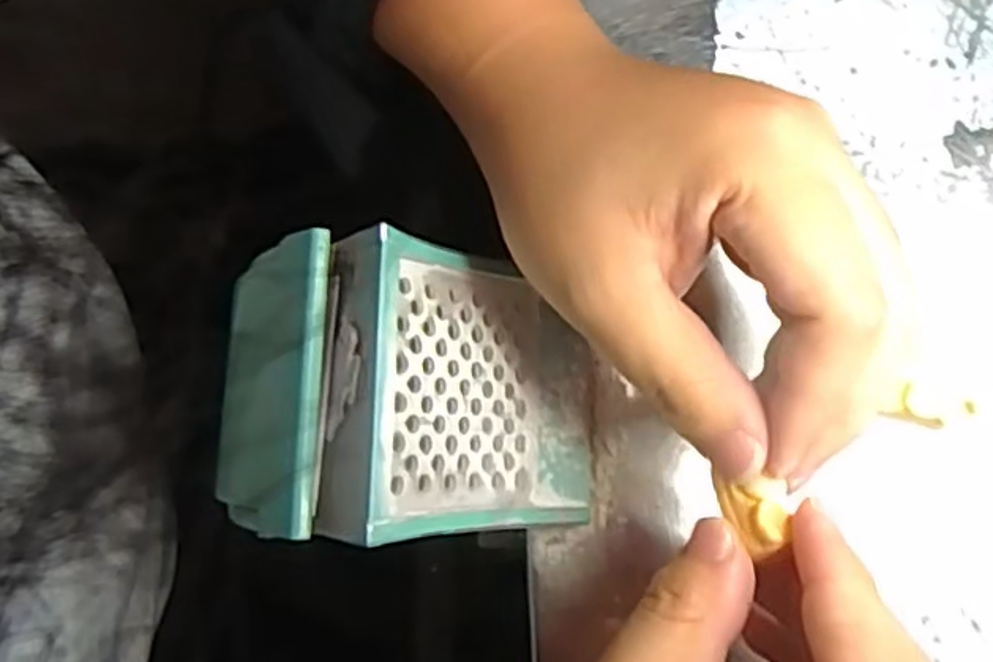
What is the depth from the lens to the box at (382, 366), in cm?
24.4
